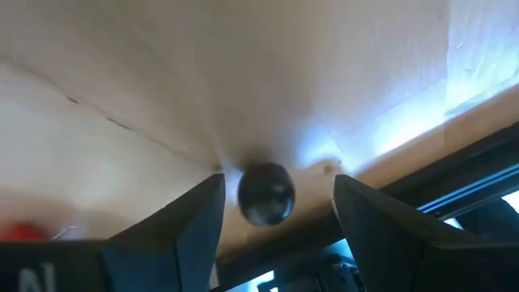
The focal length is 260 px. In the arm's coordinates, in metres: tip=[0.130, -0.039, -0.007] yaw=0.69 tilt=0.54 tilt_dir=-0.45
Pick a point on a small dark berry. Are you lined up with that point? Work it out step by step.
Small dark berry: pixel (266, 195)
Where the gripper would land: (284, 190)
Gap right in the picture ≈ -0.010 m
Gap up in the picture ≈ 0.011 m
Picture right, in the arm's axes = (cos(yaw), sin(yaw)) = (cos(0.69), sin(0.69)) = (0.771, 0.637)
Picture up, in the arm's axes = (-sin(yaw), cos(yaw)) = (-0.637, 0.771)
Move = gap right * picture right + gap up * picture up = -0.010 * (0.771, 0.637) + 0.011 * (-0.637, 0.771) = (-0.015, 0.002) m
Goal = tip + move = (0.130, -0.039) + (-0.015, 0.002) = (0.115, -0.037) m
Distance to move = sqrt((-0.015)^2 + 0.002^2) = 0.015 m
Lined up (within 0.02 m)? 0.015 < 0.02, so yes
